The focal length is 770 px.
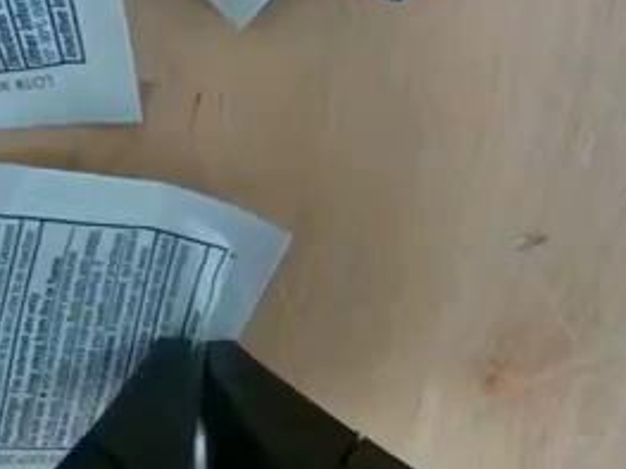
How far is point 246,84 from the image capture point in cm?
9.6

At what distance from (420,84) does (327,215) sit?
1.9 centimetres

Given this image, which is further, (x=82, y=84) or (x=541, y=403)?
(x=541, y=403)

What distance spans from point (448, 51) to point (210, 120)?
2.9 centimetres

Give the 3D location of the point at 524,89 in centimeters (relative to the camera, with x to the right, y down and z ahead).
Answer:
(2.5, -1.7, 10.2)

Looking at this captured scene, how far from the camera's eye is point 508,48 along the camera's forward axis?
0.10 meters

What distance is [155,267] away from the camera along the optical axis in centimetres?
9.9

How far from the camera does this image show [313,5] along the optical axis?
9.5 centimetres

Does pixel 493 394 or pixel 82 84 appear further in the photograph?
pixel 493 394

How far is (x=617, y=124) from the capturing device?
105mm

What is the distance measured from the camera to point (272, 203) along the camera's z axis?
0.328ft

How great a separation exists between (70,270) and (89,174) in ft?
0.04

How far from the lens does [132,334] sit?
10.1 cm

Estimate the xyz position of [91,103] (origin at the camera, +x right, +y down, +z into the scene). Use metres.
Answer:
(-0.027, -0.016, 0.092)

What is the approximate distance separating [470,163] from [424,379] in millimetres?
29

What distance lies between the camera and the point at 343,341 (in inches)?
4.18

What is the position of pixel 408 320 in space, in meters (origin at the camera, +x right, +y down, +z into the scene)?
(0.012, 0.011, 0.107)

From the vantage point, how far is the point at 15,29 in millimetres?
83

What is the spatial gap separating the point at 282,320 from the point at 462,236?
25 mm

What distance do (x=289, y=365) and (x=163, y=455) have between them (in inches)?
1.50
